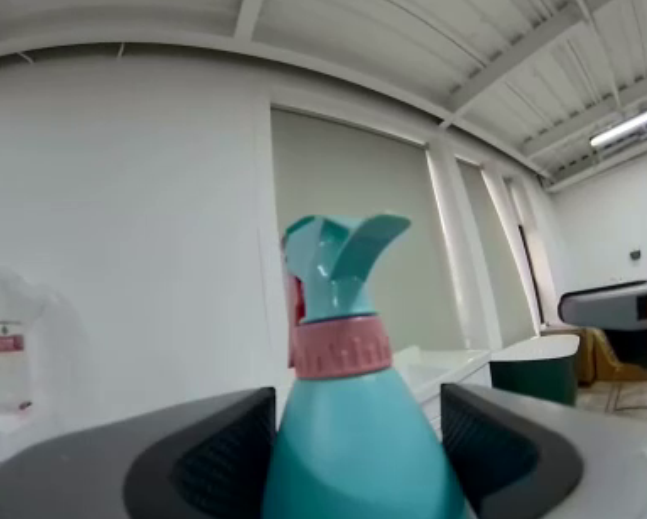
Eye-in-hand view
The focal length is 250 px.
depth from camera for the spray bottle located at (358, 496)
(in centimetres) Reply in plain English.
Its depth is about 5 cm.
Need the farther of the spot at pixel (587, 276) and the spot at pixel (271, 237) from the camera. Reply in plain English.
The spot at pixel (587, 276) lies farther out.
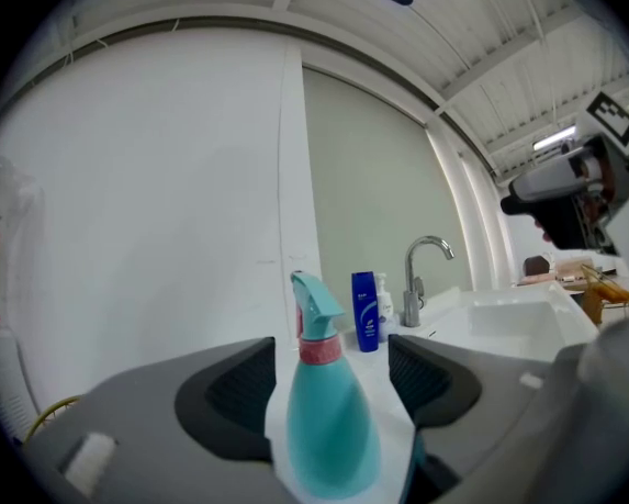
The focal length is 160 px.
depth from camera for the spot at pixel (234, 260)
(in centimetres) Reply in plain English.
Its depth is about 33 cm.
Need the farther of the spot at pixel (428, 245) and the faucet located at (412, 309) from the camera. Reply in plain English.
The spot at pixel (428, 245) lies farther out.
